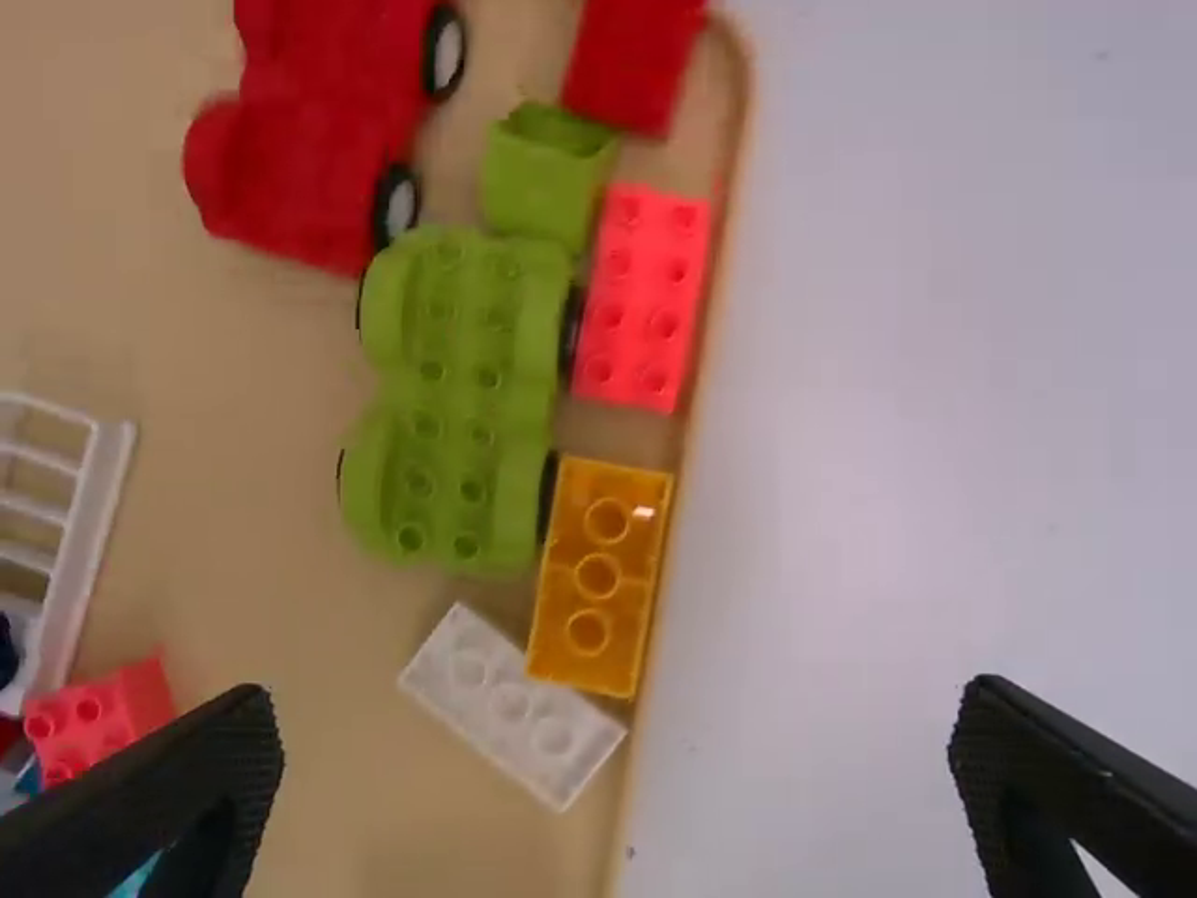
Along its longest axis, the yellow-orange brick at (599, 571) measures 0.064 m.
The span of the white brick at (509, 702) from edge to edge is 0.028 m.
The z-distance from the camera to the yellow-orange brick at (599, 571) is 0.204 m.
A string stretched from the white brick at (509, 702) to the yellow-orange brick at (599, 571) would measure 0.051 m.
The true width of the yellow-orange brick at (599, 571) is 0.033 m.
End to end, the white brick at (509, 702) spans about 0.065 m.
